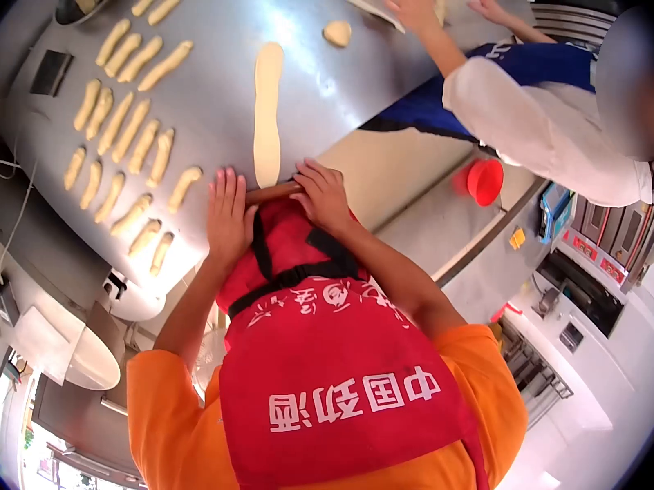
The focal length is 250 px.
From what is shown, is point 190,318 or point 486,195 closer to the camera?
point 190,318

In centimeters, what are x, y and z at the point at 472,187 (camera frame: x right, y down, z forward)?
(95.4, -37.2, 140.2)

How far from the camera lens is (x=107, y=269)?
47.3 cm

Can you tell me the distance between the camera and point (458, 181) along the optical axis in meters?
1.444

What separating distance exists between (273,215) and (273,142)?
18.4cm

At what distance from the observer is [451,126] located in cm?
56.8

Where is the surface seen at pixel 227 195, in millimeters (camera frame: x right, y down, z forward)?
(-190, -95, 446)

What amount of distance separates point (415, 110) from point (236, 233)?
1.832 feet

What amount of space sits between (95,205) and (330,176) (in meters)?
0.532

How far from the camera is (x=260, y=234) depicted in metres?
0.498

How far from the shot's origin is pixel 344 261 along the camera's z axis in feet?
1.539

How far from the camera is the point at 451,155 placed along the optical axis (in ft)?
4.559

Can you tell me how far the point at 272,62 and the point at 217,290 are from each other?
1.510 ft

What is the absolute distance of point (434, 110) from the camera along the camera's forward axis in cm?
55.0

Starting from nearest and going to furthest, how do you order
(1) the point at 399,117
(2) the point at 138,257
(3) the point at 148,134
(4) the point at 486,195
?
(3) the point at 148,134, (2) the point at 138,257, (1) the point at 399,117, (4) the point at 486,195

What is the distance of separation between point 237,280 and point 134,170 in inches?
12.44

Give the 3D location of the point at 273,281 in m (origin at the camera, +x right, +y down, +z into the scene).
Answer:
(-0.090, 0.062, 0.414)

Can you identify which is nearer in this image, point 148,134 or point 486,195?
point 148,134

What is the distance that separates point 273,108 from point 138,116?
0.893 ft

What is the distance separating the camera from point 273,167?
1.578ft

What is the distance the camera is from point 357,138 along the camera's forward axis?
1080 mm

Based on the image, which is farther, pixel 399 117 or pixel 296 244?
pixel 399 117

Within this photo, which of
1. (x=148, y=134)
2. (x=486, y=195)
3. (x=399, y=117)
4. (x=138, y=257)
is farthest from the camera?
(x=486, y=195)
